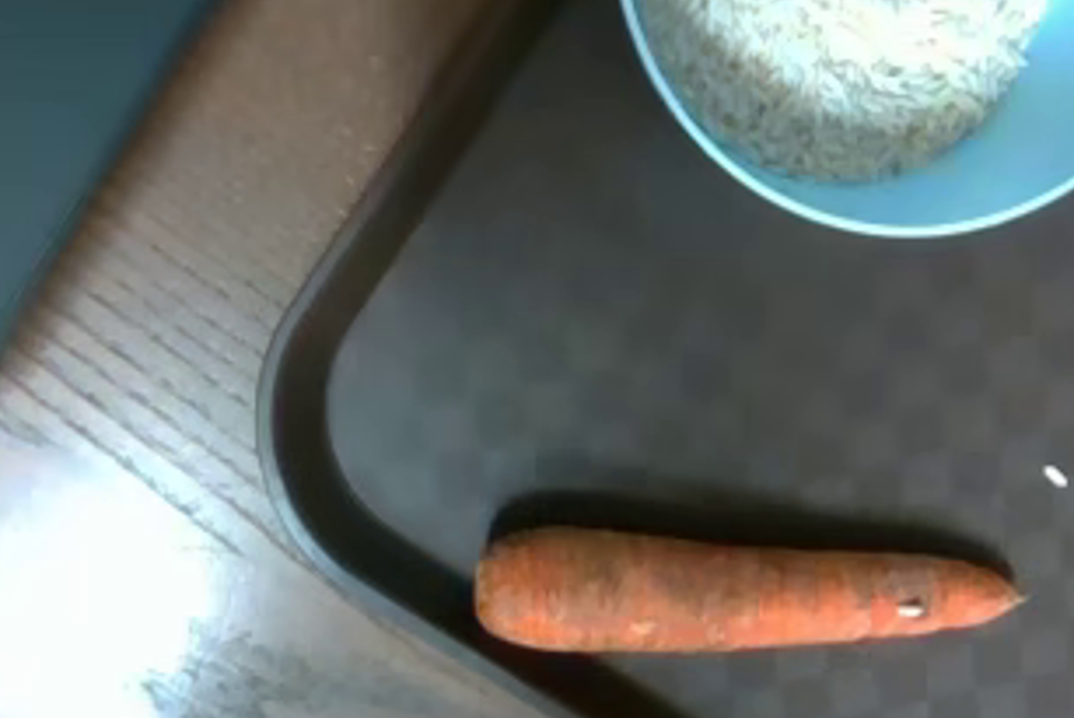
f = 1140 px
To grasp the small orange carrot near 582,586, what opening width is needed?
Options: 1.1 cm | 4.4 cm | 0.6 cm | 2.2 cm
2.2 cm

